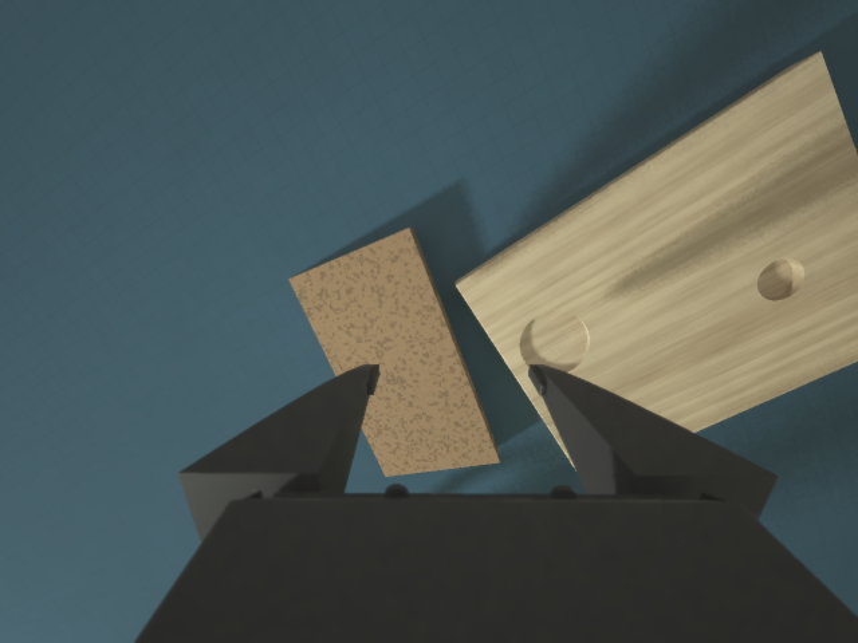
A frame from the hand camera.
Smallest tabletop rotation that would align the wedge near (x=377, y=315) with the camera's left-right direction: 69 degrees
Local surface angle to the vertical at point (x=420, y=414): 79 degrees
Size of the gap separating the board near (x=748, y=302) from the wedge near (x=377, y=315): 11 mm
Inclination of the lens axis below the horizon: 73 degrees
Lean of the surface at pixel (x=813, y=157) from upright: 90 degrees
